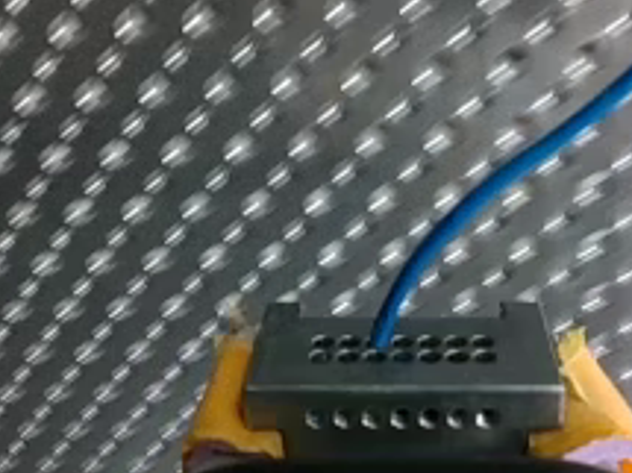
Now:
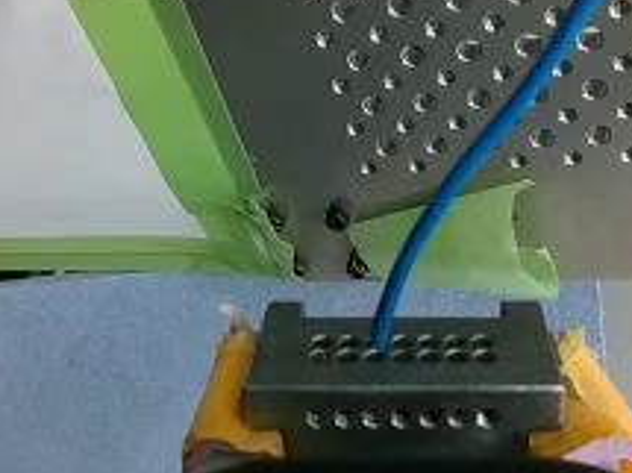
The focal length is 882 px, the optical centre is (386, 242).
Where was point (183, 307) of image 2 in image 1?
out of view
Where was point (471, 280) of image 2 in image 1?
out of view
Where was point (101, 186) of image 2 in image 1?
out of view
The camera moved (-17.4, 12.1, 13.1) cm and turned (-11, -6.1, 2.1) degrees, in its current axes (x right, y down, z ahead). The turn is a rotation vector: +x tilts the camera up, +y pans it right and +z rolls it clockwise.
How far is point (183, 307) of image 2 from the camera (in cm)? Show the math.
Same point in image 1: out of view, so can't triangulate
Depth by eye ≈ 45.6 cm
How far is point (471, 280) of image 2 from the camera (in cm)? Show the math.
Same point in image 1: out of view, so can't triangulate
Depth by eye ≈ 38.5 cm
